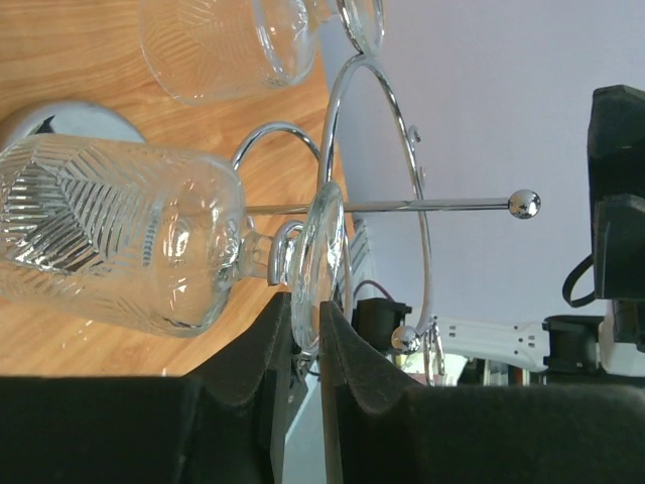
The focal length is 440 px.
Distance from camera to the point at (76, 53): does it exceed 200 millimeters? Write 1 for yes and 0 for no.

1

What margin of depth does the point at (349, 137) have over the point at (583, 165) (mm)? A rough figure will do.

121 millimeters

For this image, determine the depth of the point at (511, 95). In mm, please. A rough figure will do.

746 millimeters

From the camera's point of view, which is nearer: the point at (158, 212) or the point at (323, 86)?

The point at (158, 212)

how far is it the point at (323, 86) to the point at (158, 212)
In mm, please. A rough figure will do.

671 millimeters

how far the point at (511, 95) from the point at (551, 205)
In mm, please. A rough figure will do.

214 millimeters

